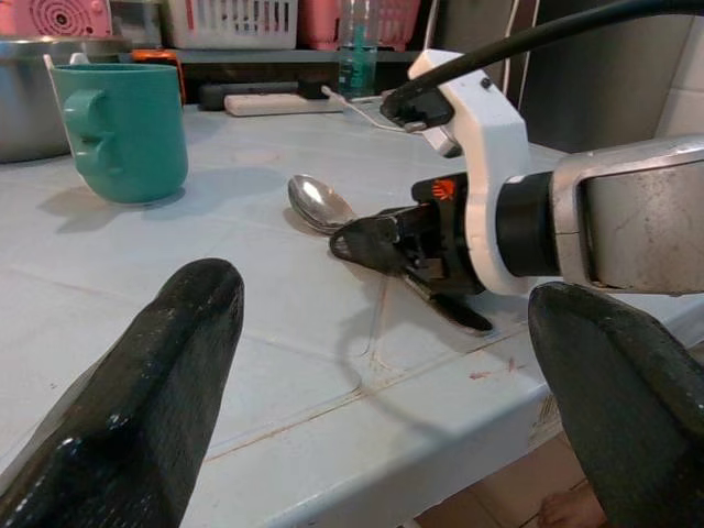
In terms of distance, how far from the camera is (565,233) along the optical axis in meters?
0.166

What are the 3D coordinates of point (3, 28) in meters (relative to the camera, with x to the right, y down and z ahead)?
(-0.446, -0.293, 0.562)

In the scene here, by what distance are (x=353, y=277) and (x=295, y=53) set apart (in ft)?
2.198

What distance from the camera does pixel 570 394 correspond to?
8.3 centimetres

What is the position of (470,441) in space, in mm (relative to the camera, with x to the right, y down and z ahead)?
(44, 70, 172)

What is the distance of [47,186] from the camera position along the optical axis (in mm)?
368

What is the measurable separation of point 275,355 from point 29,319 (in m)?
0.120

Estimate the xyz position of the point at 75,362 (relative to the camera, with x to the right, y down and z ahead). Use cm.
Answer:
(-11.7, 4.2, 18.4)

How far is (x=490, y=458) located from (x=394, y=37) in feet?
2.847

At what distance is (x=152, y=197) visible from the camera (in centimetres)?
32.9

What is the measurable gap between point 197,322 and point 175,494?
0.026 metres

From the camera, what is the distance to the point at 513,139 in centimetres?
19.8

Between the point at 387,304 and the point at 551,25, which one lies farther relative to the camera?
the point at 387,304

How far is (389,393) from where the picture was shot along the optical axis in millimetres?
179

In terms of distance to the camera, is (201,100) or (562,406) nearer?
(562,406)

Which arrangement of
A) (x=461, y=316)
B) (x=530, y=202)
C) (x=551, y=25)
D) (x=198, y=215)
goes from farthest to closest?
(x=198, y=215)
(x=461, y=316)
(x=530, y=202)
(x=551, y=25)

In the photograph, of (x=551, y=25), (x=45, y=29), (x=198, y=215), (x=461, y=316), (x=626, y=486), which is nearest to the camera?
(x=626, y=486)

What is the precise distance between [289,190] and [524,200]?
0.179 m

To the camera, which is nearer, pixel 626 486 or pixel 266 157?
pixel 626 486

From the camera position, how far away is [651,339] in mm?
68

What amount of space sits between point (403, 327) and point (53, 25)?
661mm

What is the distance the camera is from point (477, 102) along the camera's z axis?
18.9 centimetres

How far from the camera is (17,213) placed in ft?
1.038
